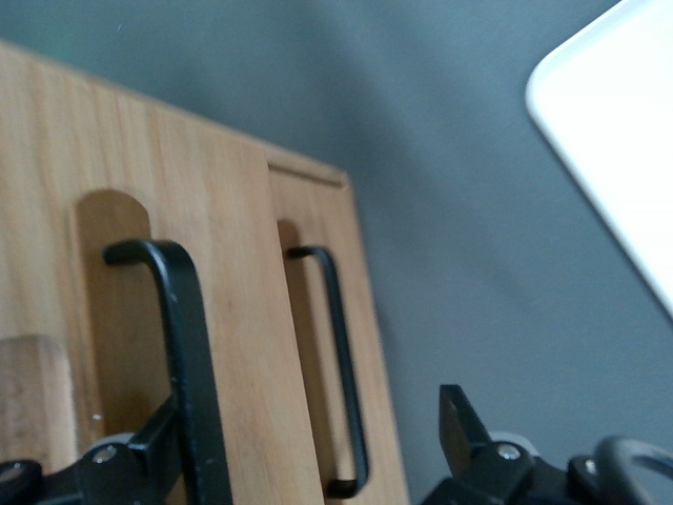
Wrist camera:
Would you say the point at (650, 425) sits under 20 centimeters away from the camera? No
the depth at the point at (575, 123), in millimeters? 309 millimeters
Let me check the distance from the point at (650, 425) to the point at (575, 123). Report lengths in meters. 0.231 meters
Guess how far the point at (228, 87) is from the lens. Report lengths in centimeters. 47.2 centimeters
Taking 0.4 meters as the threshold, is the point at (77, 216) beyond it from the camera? No
